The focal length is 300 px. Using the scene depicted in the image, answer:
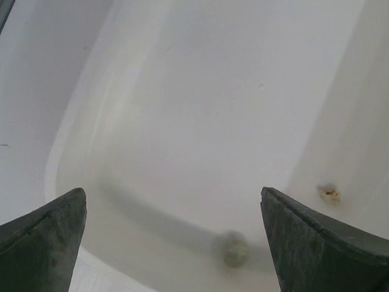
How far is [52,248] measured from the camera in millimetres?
105

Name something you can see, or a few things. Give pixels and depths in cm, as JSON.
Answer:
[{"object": "tub", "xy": [22, 150], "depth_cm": 30.1}]

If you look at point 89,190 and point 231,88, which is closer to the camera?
point 89,190

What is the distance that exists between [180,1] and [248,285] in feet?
1.06

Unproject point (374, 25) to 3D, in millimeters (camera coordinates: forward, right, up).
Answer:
(385, 222, 149)

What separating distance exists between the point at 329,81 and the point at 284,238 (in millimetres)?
305

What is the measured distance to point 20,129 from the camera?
0.30 metres

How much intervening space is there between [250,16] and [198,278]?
11.76 inches

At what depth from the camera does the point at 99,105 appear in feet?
0.98

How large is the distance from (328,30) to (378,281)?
0.37m

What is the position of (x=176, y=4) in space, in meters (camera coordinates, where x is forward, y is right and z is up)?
(0.340, -0.021, 0.159)

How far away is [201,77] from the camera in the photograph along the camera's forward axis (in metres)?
0.34

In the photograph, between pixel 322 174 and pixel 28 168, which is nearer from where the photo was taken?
pixel 28 168

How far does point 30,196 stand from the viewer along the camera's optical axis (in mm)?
300

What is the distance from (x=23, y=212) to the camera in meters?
0.30

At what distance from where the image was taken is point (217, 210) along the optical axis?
1.103ft

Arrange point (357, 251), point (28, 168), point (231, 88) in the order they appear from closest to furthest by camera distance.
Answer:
point (357, 251) → point (28, 168) → point (231, 88)

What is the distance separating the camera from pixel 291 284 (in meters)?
0.11
